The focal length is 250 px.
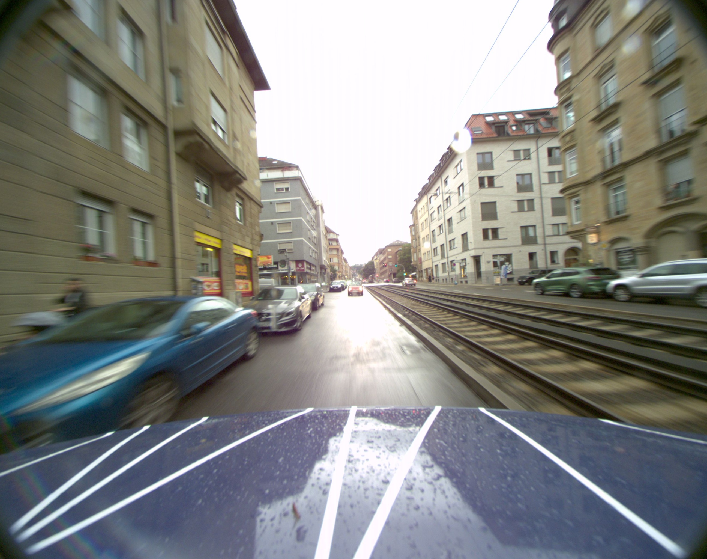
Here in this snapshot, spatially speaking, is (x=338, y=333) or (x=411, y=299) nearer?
(x=338, y=333)

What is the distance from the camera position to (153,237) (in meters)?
8.56

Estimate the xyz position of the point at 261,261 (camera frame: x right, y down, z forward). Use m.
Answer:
(-6.30, -1.37, 16.73)

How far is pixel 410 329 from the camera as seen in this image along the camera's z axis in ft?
24.4

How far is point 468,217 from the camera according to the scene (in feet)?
113

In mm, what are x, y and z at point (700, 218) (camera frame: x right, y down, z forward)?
(16388, -3035, 11778)

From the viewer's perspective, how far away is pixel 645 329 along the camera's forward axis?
19.4 feet

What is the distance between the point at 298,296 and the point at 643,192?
1935 cm

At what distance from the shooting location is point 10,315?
15.9ft

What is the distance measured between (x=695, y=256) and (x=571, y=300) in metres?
5.73

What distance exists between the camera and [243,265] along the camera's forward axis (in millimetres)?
16582

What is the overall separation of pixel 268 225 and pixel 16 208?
29814 millimetres

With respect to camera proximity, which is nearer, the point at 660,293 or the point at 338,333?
the point at 338,333

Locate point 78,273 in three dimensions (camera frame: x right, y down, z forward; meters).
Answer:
(-6.80, -0.21, 6.11)

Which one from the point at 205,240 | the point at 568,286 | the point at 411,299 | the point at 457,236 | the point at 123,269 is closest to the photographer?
the point at 123,269

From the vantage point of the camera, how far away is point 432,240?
50828 millimetres

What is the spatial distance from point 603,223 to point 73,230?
24.9m

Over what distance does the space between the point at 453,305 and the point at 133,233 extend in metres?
14.0

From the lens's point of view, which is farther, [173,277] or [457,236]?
[457,236]

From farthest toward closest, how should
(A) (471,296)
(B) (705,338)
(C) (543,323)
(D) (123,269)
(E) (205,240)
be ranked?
(A) (471,296) > (E) (205,240) > (C) (543,323) > (D) (123,269) > (B) (705,338)

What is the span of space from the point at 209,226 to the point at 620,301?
62.1 feet

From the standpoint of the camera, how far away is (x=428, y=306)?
1357 centimetres

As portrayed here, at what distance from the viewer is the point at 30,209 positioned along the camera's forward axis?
17.4ft
